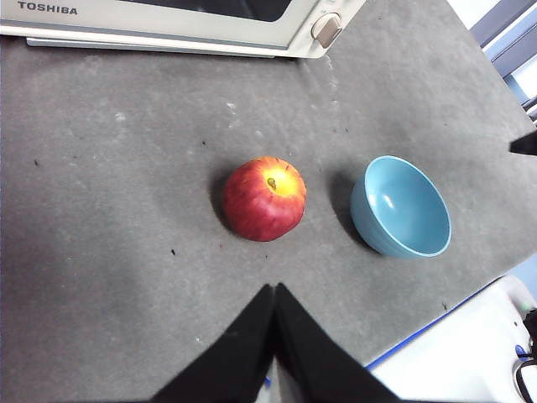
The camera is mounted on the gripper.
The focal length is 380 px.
4.8 cm of clearance, enough for the bowl?

nope

How wide does the apple measure, in cm? Tell me briefly.

Best guess: 7.5 cm.

Camera distance of the apple, in cm? Tell me briefly.

It's 31.6 cm away.

